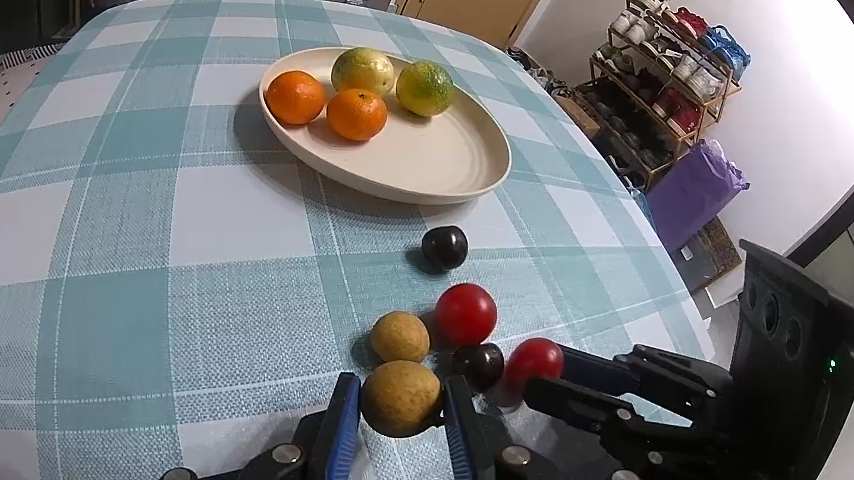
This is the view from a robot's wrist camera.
Leaving out the nearer of the small yellow-brown fruit located at (399,337) and the green citrus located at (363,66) to the camera, is the small yellow-brown fruit located at (399,337) the one left? No
If rows were numbered upward starting from the bottom edge, which of the green citrus or the red tomato located at (465,310) would be in a higher-numbered row? The green citrus
